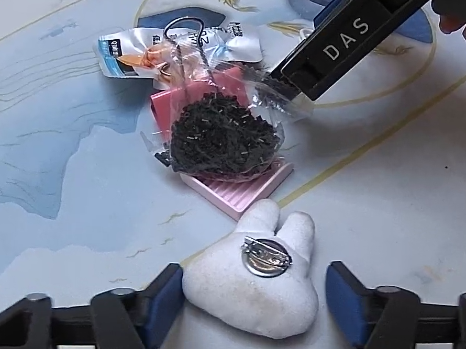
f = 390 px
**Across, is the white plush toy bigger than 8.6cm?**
No

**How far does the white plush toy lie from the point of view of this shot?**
About 13.6cm

